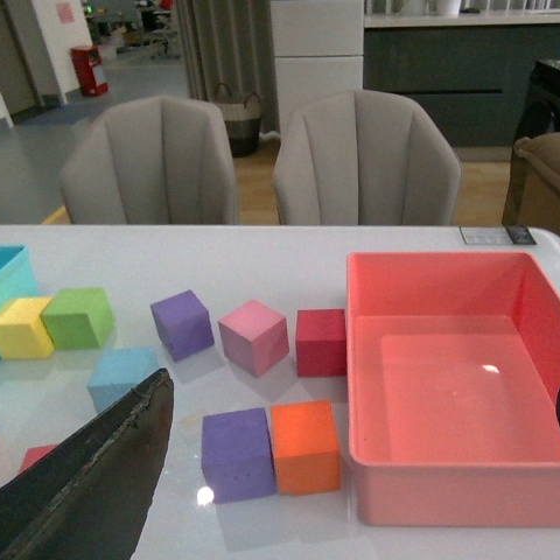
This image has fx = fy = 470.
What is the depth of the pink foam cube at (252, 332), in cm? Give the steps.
Real size ≈ 8.4 cm
Edges: (236, 310), (275, 363)
Size in pixels = sqrt((275 - 236)^2 + (363 - 310)^2) = 66 px
Distance = focal length * real size / size in pixels = 470 * 8.4 / 66 = 59.8 cm
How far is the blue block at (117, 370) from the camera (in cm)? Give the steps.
Real size ≈ 7.4 cm
Edges: (90, 391), (147, 348)
Size in pixels = sqrt((147 - 90)^2 + (391 - 348)^2) = 71 px
Distance = focal length * real size / size in pixels = 470 * 7.4 / 71 = 49.0 cm
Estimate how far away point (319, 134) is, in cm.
114.2
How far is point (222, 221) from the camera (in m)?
1.172
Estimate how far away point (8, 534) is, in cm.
5.8
